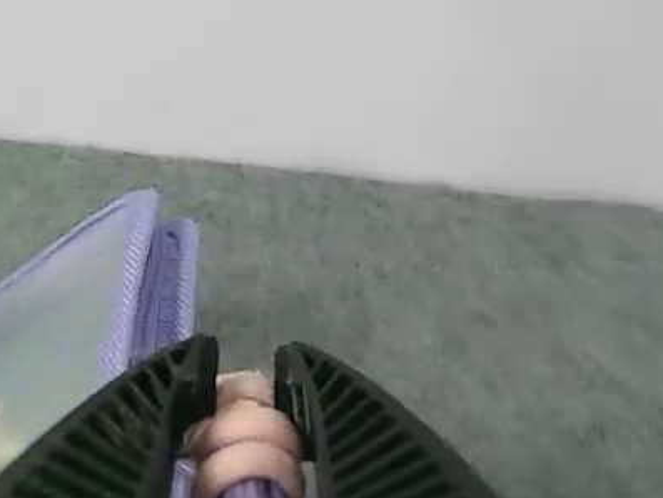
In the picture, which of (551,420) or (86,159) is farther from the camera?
(86,159)

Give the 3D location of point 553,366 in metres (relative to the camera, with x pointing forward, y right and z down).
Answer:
(0.351, 0.101, 0.053)

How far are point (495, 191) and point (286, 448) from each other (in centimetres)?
34.9

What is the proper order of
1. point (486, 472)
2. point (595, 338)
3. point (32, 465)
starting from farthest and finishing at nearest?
1. point (595, 338)
2. point (486, 472)
3. point (32, 465)

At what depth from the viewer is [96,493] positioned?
0.292 feet

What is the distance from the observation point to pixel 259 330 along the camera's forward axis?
1.188 ft

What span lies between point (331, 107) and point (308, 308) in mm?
117

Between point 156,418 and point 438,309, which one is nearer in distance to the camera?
point 156,418

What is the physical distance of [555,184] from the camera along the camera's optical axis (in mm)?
430

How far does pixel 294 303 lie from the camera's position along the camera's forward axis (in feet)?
1.23

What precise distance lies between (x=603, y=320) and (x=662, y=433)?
6.1cm

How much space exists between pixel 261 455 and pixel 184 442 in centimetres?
1.3

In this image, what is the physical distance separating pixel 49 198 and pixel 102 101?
6.4 centimetres

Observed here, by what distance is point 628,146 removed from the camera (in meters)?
0.41

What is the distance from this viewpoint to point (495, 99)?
15.63 inches

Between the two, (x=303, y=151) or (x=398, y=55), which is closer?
(x=398, y=55)

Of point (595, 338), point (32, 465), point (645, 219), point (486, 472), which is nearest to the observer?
point (32, 465)

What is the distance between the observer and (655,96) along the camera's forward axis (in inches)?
15.14

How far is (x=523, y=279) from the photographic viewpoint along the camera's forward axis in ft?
1.27

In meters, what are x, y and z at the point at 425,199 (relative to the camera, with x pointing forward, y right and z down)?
(0.430, 0.053, -0.028)

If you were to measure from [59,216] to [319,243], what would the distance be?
0.480 ft

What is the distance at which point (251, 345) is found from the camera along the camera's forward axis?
357 mm

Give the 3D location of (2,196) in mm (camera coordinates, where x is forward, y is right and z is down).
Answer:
(423, -188, -30)
